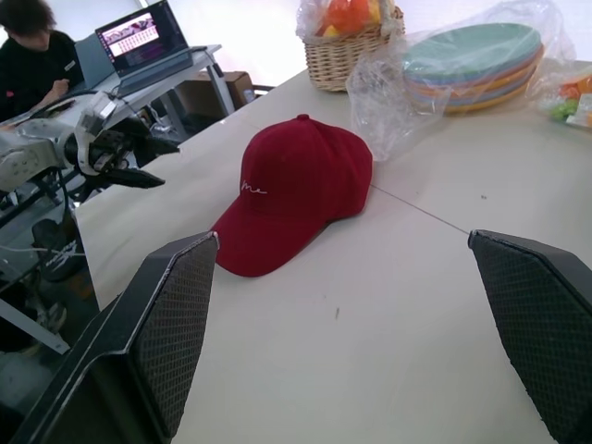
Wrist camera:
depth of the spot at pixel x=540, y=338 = 0.07 m.
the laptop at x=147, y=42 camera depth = 1.55 m.
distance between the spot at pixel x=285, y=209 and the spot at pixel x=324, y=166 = 0.07 m.
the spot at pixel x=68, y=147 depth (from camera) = 0.47 m.
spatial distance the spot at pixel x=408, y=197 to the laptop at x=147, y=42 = 1.51 m.
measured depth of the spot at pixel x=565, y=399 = 0.07 m.
